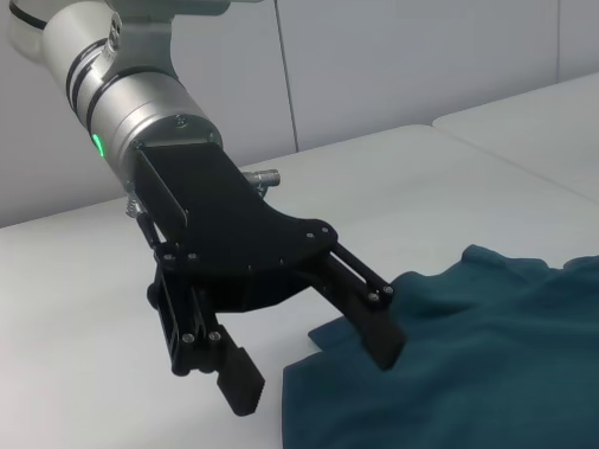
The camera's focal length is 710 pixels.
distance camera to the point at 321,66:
88.8 centimeters
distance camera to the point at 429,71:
93.3 centimeters
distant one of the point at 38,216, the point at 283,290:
The point at 38,216
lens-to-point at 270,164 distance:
88.0 centimeters
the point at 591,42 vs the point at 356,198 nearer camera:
The point at 356,198
